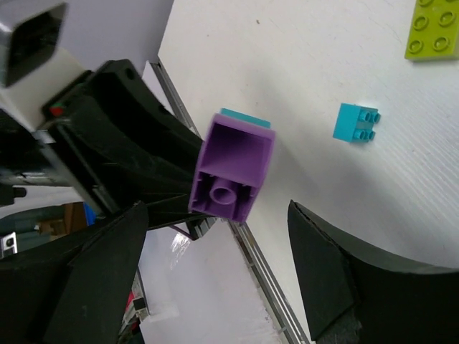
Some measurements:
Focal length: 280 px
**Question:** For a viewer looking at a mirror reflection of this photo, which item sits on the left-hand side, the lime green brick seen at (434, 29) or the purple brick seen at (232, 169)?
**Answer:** the lime green brick

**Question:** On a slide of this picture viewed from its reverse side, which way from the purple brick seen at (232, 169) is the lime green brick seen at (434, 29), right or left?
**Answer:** left

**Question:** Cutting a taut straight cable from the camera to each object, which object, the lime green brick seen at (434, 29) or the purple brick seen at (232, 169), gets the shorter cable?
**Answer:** the purple brick

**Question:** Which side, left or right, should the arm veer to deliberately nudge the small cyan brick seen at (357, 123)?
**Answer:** right

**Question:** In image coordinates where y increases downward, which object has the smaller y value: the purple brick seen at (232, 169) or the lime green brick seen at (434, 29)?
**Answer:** the lime green brick

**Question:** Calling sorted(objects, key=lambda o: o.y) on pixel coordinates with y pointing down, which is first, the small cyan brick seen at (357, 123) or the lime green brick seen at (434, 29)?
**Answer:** the lime green brick

